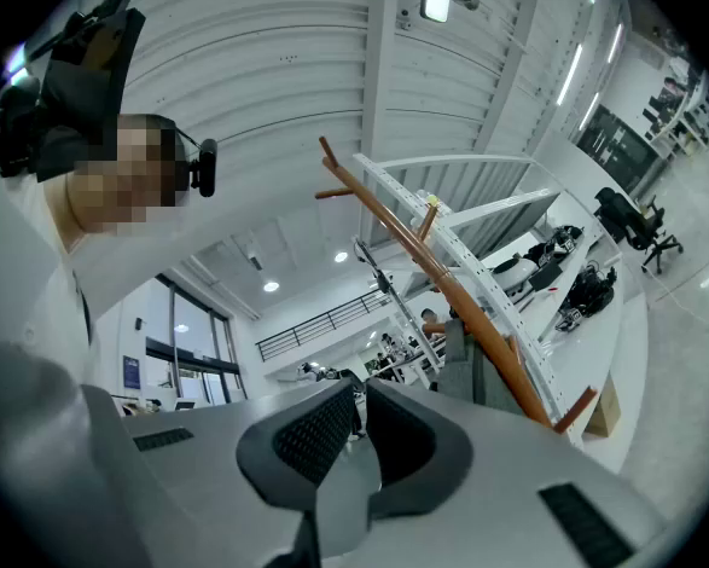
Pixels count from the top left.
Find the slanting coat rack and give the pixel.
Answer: (454,294)
